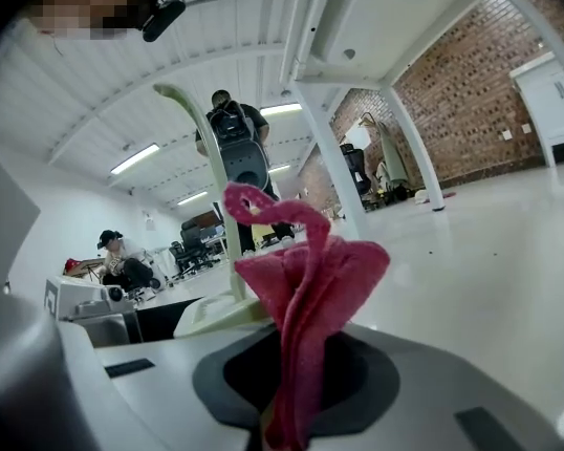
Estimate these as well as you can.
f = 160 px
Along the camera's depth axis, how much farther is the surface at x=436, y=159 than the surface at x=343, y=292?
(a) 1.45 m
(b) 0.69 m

(a)

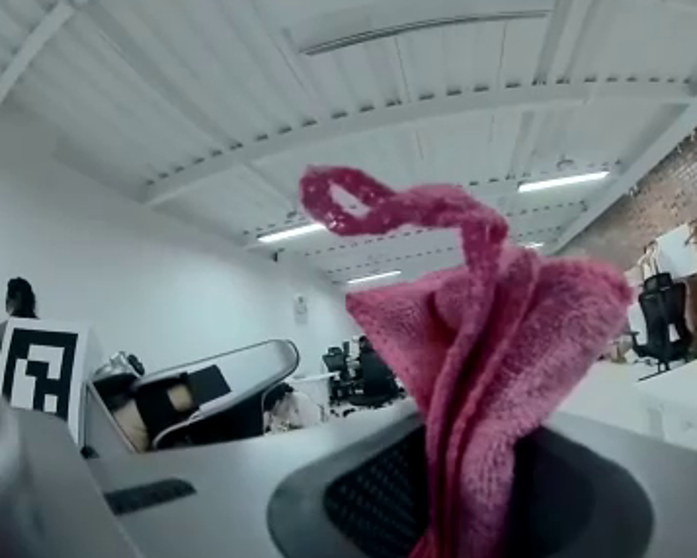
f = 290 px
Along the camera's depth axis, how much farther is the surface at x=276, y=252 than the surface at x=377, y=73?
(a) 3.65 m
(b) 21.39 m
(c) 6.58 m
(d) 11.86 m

(a)

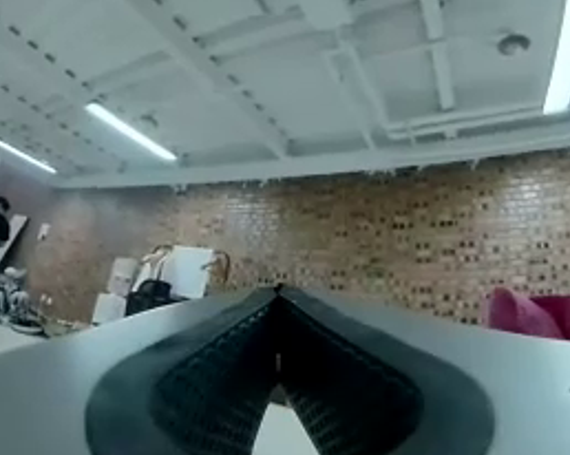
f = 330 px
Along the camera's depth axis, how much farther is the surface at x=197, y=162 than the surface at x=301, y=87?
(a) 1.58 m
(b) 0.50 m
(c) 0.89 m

(a)

